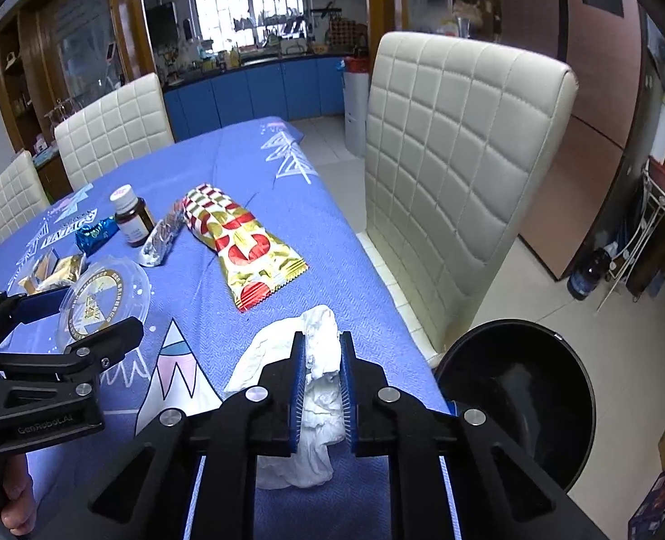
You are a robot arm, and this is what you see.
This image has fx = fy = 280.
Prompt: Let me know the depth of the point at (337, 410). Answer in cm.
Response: 10.7 cm

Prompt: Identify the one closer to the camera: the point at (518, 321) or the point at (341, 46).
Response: the point at (518, 321)

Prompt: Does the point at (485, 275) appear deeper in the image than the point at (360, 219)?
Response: no

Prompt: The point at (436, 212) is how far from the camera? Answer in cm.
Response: 39.1 cm

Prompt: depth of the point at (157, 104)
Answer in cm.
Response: 54.8 cm

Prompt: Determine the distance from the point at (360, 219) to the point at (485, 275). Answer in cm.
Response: 124.0 cm

